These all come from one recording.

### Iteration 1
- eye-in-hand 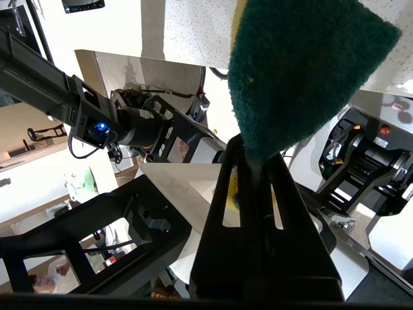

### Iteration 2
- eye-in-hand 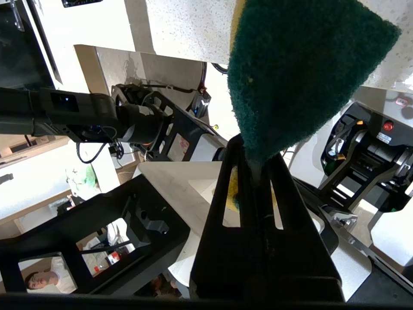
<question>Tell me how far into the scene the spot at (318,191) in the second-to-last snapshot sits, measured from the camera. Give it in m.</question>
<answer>approximately 0.885m</answer>
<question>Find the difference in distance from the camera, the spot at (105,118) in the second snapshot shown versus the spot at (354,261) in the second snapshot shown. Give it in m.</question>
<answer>approximately 0.176m</answer>
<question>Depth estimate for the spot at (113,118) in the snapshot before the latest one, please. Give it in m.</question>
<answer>approximately 0.538m</answer>
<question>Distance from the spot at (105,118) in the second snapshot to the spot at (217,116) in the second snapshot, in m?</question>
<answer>approximately 1.393m</answer>
